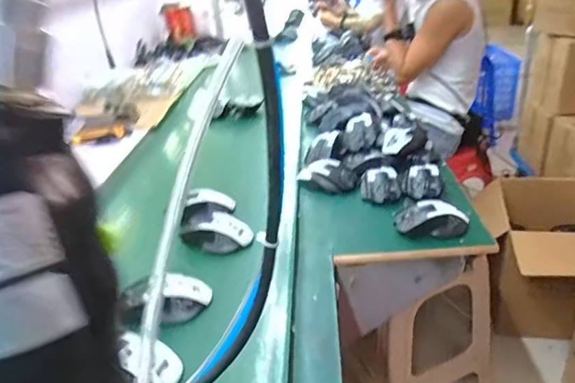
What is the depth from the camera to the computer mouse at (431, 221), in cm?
73.7
